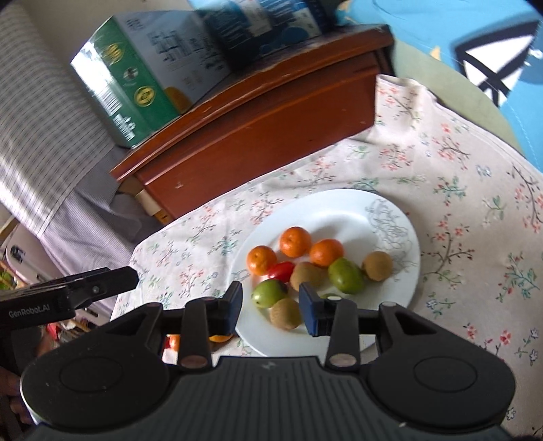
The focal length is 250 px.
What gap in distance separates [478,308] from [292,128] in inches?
12.80

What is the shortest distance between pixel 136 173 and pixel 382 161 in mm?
394

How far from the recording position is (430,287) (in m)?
0.180

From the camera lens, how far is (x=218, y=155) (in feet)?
1.245

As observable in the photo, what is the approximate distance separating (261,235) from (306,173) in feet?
0.429

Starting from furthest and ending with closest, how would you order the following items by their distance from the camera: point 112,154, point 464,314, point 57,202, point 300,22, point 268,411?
point 112,154
point 57,202
point 300,22
point 464,314
point 268,411

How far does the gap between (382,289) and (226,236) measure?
241mm

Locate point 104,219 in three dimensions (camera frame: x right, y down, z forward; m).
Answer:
(-0.416, -0.021, 0.546)

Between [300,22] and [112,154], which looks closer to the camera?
[300,22]

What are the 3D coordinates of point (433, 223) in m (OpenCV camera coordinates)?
(0.169, -0.004, 0.218)

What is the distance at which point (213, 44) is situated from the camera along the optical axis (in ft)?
1.510

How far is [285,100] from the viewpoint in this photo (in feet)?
1.045

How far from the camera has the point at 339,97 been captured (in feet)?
1.030

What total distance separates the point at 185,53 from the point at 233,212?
0.306 metres

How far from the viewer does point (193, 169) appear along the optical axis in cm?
39.5

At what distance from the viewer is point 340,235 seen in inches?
10.49

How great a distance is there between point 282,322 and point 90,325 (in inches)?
37.45

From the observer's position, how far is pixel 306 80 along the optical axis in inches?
11.69

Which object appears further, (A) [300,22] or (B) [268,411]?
(A) [300,22]

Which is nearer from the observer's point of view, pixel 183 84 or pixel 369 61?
pixel 369 61

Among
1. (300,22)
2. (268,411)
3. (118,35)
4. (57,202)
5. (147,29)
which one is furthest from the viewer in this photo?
(57,202)

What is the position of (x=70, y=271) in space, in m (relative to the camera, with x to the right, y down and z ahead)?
(-0.585, 0.129, 0.575)

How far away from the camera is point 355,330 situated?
2.83 inches
